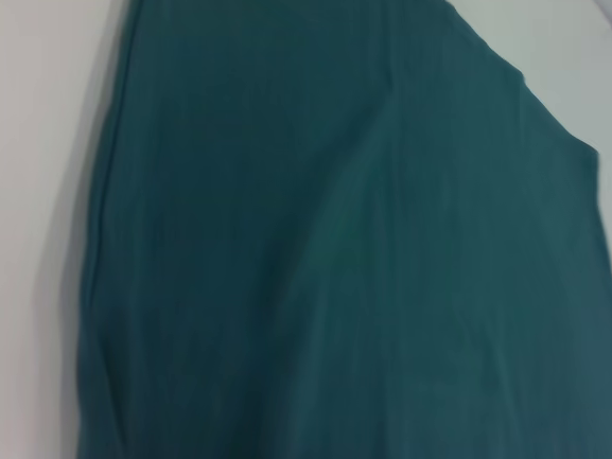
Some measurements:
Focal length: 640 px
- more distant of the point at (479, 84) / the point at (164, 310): point at (479, 84)
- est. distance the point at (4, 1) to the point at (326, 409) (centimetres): 19.7
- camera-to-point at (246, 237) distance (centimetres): 26.8
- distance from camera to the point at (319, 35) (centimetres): 36.8
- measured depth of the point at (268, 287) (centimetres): 26.8
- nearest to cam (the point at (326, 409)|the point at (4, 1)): point at (4, 1)
